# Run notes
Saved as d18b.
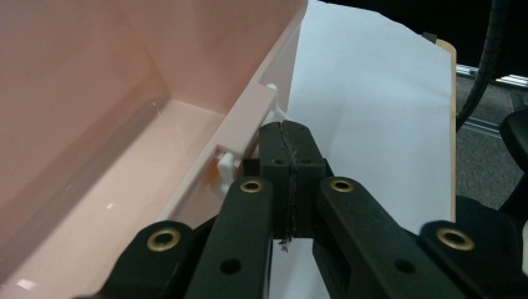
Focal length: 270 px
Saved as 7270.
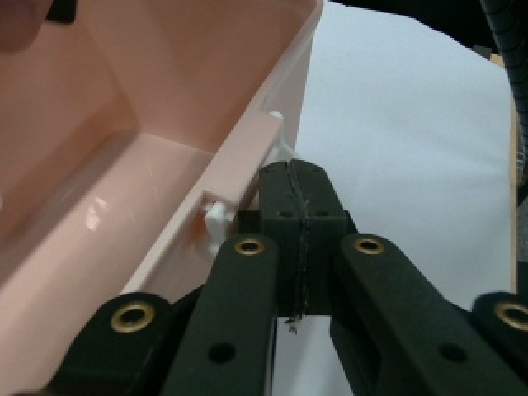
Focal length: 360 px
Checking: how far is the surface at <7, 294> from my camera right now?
19.7 cm
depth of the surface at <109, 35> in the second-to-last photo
21.2 cm
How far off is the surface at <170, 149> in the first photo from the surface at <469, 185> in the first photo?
113.0 cm
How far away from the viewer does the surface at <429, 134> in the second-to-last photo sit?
26.2 cm
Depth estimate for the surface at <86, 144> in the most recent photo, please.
25.7 cm
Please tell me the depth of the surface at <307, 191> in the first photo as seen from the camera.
8.3 cm
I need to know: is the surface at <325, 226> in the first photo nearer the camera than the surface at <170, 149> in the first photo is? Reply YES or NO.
YES
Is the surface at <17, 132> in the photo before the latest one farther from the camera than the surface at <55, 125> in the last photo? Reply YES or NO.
NO
